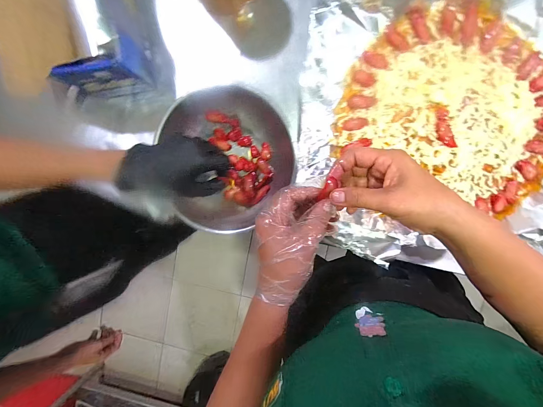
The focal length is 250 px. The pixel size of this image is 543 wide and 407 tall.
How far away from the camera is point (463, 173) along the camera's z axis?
367 millimetres

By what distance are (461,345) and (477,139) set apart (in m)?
0.306

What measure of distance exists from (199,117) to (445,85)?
36.8 cm

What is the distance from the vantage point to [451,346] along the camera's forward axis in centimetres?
18.5

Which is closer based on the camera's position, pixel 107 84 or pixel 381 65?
pixel 381 65

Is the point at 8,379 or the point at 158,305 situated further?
the point at 158,305

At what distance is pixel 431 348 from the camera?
187 mm

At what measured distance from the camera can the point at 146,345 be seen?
4.827 feet

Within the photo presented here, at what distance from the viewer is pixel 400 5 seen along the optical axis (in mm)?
355

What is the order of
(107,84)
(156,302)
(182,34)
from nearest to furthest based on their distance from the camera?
1. (107,84)
2. (182,34)
3. (156,302)

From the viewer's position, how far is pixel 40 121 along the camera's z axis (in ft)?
1.517

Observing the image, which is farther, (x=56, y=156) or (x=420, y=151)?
(x=56, y=156)

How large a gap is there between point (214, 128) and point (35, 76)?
32.0cm

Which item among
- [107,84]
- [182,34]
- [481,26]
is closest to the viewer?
[481,26]

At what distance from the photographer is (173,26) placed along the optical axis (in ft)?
1.500

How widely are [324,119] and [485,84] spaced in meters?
0.223

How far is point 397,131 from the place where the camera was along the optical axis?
0.368 metres

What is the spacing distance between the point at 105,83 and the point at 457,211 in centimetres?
51.5

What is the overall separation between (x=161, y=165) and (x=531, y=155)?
0.536 meters

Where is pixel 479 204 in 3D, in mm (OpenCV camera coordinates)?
(312, 1, 375)

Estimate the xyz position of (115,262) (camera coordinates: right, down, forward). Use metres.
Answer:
(-0.478, 0.182, 0.764)

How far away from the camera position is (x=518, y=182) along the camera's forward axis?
0.367 meters

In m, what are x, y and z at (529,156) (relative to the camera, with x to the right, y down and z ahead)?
(0.372, -0.067, 0.360)
